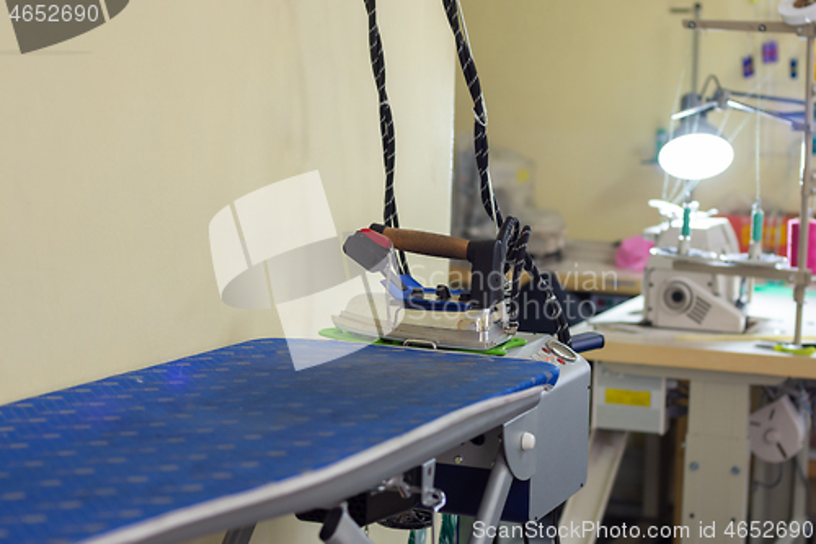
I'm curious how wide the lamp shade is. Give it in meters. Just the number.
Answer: 0.2
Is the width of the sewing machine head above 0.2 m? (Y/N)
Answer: Y.
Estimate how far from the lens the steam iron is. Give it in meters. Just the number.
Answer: 1.6
